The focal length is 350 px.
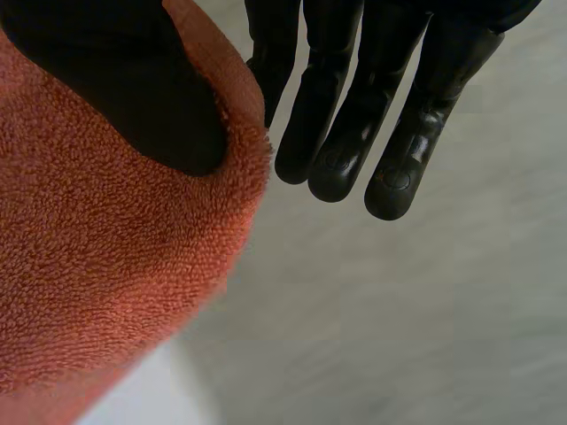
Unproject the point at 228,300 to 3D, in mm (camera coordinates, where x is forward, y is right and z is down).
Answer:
(586, -88, 153)

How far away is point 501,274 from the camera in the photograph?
19.96 inches

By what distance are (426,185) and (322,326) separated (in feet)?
0.903

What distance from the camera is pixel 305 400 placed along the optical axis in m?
0.580

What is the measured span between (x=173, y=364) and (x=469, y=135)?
0.577 m

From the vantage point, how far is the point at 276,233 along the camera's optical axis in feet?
1.856

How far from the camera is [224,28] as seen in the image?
0.540m

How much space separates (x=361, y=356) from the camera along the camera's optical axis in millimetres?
559

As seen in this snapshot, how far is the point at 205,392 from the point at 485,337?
18.16 inches

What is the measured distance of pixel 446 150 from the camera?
0.518 metres

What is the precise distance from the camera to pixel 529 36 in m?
0.501

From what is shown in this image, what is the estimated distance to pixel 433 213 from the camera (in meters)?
0.524

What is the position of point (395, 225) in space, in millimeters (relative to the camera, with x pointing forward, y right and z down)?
(535, 177, 24)

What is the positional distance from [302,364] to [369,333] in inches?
4.85

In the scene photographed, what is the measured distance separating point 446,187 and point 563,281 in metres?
0.205

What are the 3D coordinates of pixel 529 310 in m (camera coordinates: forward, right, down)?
(0.499, 0.360, 0.146)

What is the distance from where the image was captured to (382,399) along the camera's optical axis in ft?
1.817

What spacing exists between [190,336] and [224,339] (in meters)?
0.059
